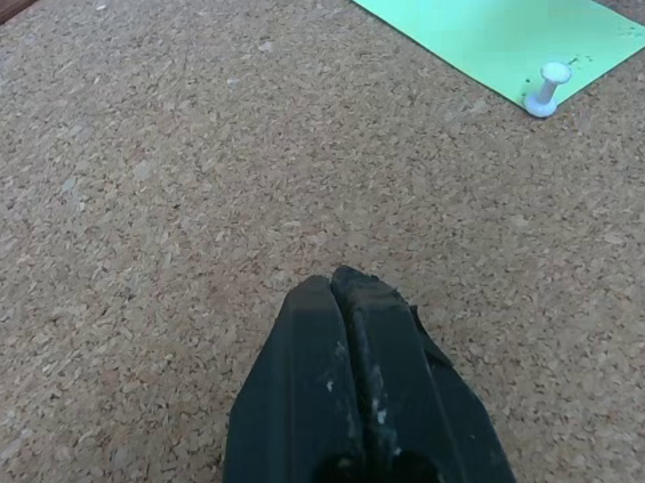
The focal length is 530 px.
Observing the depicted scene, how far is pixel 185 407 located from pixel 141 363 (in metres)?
0.013

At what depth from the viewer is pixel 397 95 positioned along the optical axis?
0.458ft

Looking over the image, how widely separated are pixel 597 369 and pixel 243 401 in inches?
2.71

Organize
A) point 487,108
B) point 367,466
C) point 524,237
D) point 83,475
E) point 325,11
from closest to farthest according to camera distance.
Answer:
point 367,466 < point 83,475 < point 524,237 < point 487,108 < point 325,11

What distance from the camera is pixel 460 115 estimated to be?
0.445ft

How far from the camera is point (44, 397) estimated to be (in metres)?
0.096

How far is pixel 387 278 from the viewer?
0.360 feet

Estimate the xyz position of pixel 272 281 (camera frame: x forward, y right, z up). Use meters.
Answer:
(0.110, -0.010, -0.008)

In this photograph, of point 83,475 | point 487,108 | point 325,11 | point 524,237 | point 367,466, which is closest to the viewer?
point 367,466

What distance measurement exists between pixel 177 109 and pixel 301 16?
0.051 meters

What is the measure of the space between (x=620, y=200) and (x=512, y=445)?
0.206 feet

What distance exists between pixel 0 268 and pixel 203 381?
2.13 inches

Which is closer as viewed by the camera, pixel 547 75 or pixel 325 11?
pixel 547 75

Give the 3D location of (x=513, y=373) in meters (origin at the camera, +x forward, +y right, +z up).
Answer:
(0.099, 0.035, -0.024)

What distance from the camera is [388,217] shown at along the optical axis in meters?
0.118

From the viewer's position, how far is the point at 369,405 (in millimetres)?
62

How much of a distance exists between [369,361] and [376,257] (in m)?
0.047

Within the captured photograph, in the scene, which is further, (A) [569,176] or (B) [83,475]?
(A) [569,176]

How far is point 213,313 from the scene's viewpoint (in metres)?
0.106

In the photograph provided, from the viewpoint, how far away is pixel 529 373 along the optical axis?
99 millimetres

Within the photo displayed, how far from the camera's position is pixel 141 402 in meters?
0.096

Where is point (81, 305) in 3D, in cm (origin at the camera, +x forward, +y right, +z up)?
(10.7, -5.0, -1.3)

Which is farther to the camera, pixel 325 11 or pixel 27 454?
pixel 325 11
